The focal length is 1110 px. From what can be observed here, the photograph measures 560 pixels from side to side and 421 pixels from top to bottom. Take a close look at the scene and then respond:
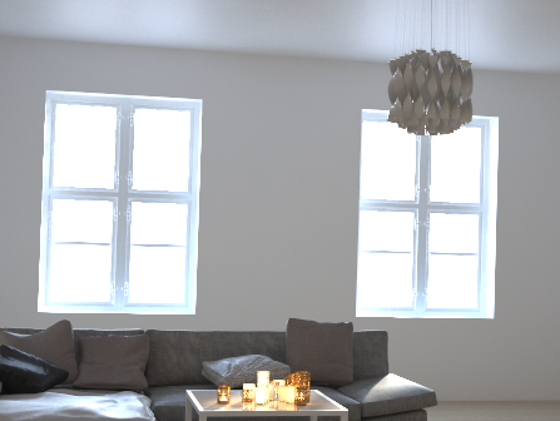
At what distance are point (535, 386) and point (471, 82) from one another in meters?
5.39

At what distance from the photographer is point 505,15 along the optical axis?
715cm

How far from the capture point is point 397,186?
9.44 meters

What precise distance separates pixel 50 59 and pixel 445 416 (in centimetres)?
408

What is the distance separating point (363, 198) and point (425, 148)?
689 mm

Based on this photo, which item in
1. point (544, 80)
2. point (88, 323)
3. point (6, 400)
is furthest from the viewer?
point (544, 80)

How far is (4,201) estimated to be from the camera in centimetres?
866

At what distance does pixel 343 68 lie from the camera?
913cm

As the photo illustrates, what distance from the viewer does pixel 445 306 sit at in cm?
948

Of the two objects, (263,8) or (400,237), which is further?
(400,237)

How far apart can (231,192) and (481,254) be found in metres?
2.27

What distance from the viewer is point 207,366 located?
20.8 feet

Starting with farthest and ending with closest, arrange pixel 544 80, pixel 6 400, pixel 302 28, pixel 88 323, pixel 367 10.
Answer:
pixel 544 80
pixel 88 323
pixel 302 28
pixel 367 10
pixel 6 400

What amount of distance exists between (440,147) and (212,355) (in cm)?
372

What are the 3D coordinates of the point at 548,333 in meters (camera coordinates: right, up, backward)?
(2.29, -1.06, -9.37)

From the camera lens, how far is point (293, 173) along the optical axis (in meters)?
9.03

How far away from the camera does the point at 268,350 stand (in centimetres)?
664

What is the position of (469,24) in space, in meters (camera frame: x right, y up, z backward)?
(1.28, 1.26, -7.47)

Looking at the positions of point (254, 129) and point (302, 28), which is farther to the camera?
point (254, 129)

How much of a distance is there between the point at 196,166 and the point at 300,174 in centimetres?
85

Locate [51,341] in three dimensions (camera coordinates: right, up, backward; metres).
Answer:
(-1.27, -0.73, -6.32)

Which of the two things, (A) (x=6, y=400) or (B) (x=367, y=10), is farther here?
(B) (x=367, y=10)

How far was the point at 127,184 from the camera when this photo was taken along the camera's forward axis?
9.02 m
